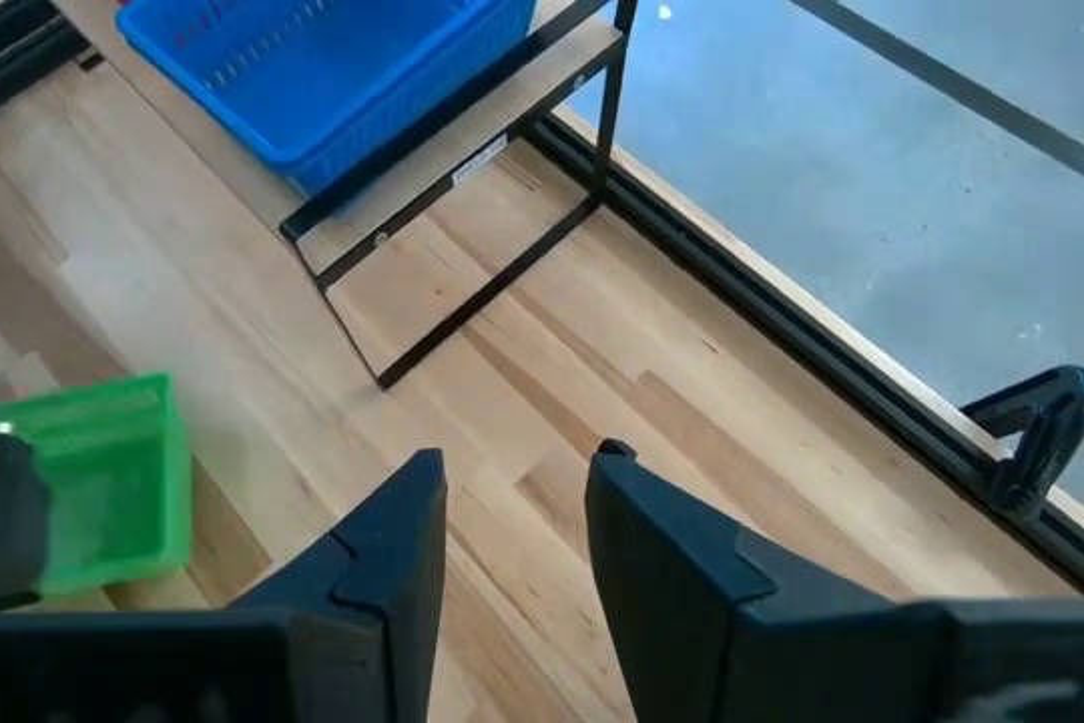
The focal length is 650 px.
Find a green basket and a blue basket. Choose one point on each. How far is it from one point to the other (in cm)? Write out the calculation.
Green basket: pixel (105, 432), depth ≈ 41.4 cm
Blue basket: pixel (318, 73), depth ≈ 32.1 cm
Difference in the image plane ≈ 24.5 cm
Depth difference = 41.4 - 32.1 = 9.3 cm
Straight-line distance = sqrt(difference in the image plane^2 + depth difference^2) = sqrt(24.5^2 + 9.3^2) = 26.2 cm
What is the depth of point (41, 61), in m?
0.546
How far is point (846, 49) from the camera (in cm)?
161.6
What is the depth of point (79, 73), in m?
0.551
